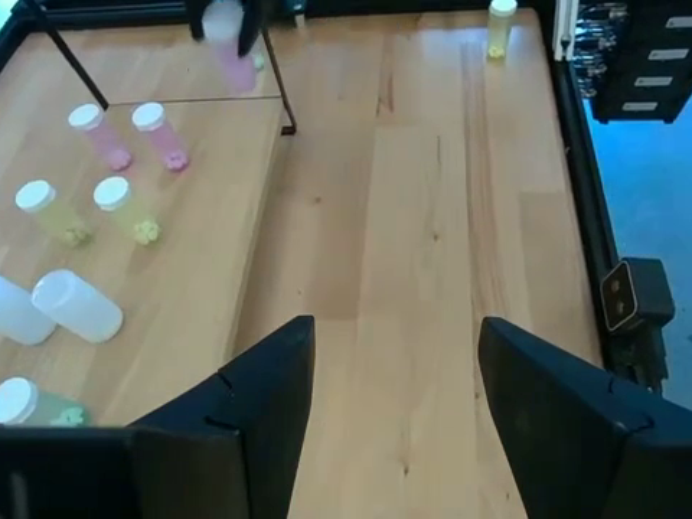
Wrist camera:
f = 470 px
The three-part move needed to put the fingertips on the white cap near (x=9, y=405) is 0.21 m to the left, 0.12 m down and 0.13 m forward.
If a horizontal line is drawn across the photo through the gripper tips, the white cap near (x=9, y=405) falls below it.
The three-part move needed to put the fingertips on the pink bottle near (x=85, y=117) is 0.24 m to the left, 0.04 m up and 0.32 m forward.
